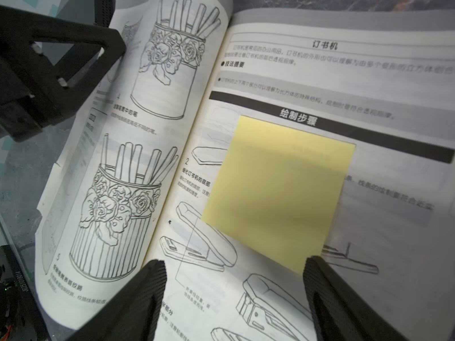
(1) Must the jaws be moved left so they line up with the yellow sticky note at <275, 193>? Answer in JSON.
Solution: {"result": false}
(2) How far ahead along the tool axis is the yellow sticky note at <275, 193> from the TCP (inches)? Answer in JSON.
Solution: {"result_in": 1.8}
